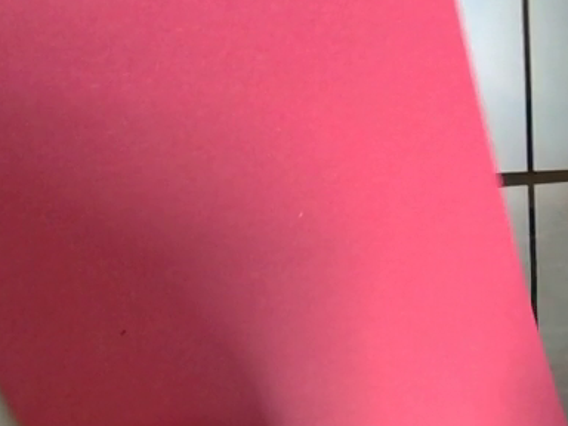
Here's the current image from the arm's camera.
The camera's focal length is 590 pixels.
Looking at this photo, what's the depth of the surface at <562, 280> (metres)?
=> Approximately 0.189 m.
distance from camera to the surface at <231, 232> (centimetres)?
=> 10.1 cm from the camera.
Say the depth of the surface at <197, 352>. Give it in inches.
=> 3.8 in, roughly.
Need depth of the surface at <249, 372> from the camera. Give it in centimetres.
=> It's about 10.3 cm away.
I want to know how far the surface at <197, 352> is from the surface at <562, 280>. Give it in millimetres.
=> About 139 mm.
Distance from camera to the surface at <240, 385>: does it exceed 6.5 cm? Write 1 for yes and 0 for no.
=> 1
